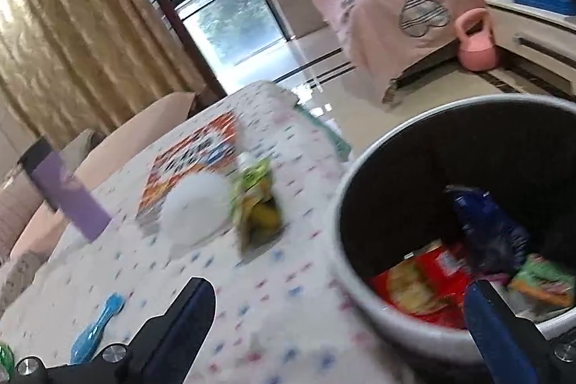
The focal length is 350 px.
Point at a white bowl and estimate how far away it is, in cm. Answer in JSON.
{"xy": [195, 209], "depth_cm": 31.5}
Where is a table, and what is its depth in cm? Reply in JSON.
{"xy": [272, 362], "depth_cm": 19.5}
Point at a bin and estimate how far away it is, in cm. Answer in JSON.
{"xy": [491, 227], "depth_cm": 25.2}
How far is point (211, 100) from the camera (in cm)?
220.5
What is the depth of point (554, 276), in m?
0.227
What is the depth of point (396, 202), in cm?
27.4
